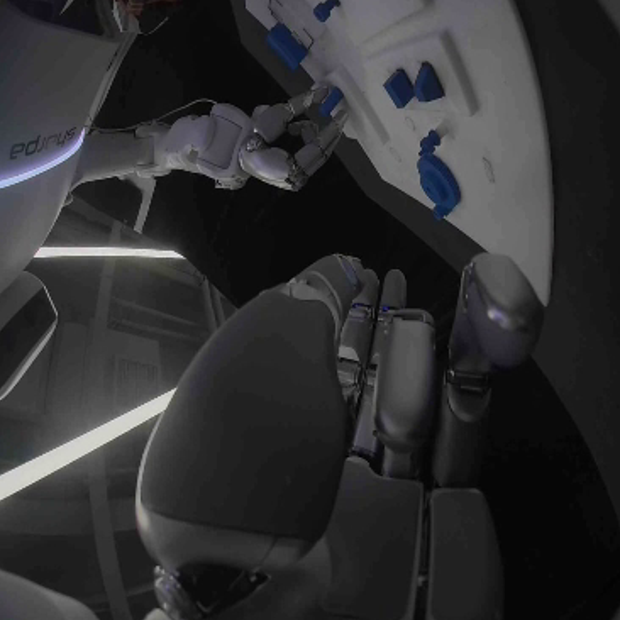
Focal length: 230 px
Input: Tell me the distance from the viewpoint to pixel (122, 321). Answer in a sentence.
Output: Looking through the camera, pixel (122, 321) is about 2.377 m away.
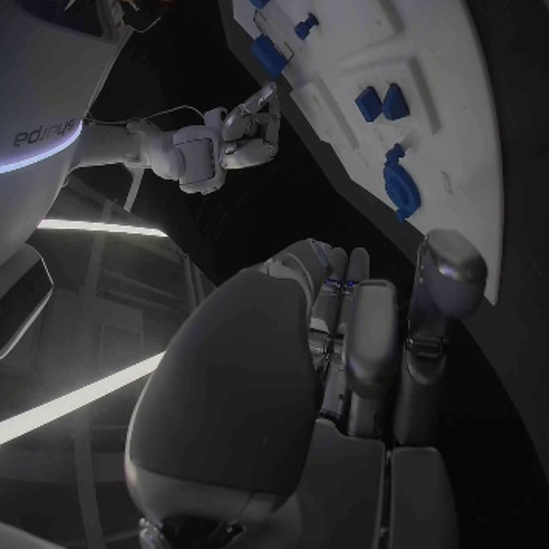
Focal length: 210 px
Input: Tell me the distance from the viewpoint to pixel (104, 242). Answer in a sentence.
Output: Looking through the camera, pixel (104, 242) is about 2.610 m away.
